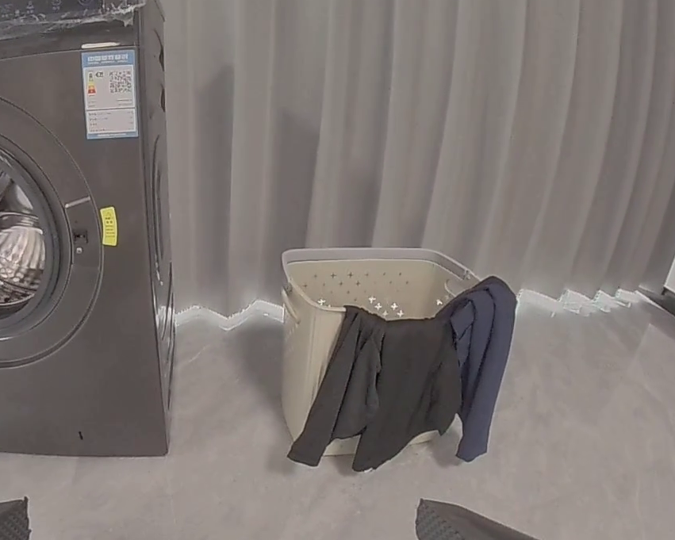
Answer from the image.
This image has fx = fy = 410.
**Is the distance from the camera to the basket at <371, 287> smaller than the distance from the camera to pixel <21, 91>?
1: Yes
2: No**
2

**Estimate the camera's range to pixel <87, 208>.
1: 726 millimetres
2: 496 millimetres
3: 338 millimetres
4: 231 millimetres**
2

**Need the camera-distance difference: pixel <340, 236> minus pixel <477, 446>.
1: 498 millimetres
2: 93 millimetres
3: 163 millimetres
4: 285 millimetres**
1

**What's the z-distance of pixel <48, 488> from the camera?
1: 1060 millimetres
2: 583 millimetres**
2

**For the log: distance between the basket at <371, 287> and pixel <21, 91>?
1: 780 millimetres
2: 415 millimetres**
1

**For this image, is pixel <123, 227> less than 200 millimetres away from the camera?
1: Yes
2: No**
2

